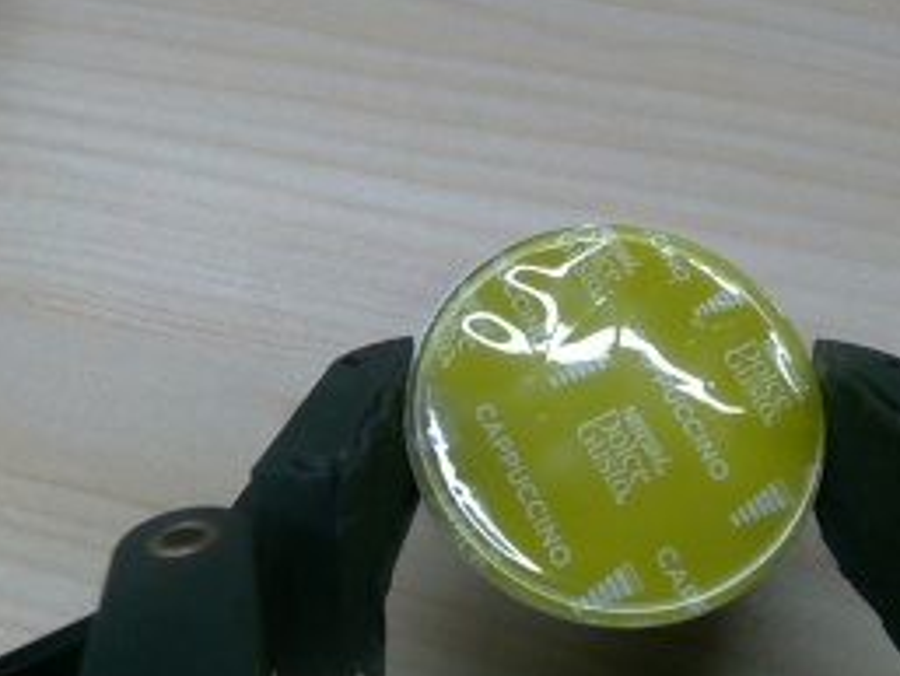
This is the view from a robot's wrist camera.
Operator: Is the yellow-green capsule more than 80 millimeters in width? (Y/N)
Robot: N.
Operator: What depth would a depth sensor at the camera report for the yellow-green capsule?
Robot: ~80 millimeters.
